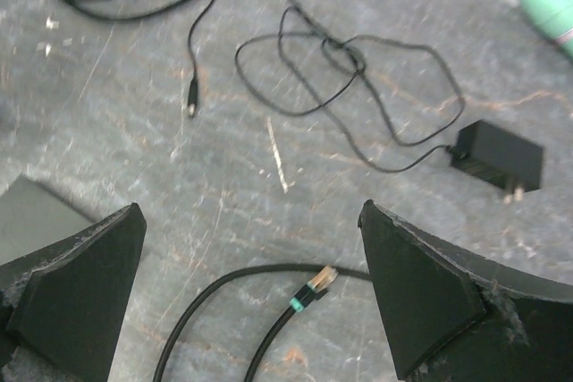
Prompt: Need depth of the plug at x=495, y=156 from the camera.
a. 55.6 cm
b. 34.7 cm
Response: b

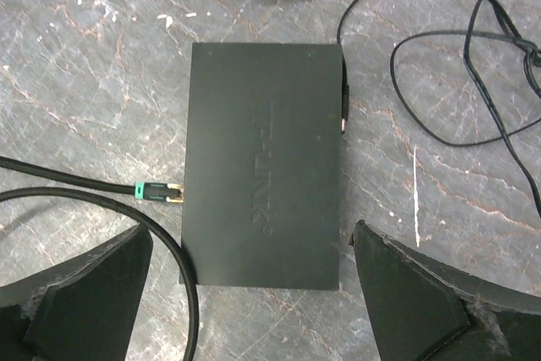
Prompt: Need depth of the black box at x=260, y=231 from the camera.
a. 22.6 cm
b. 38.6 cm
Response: a

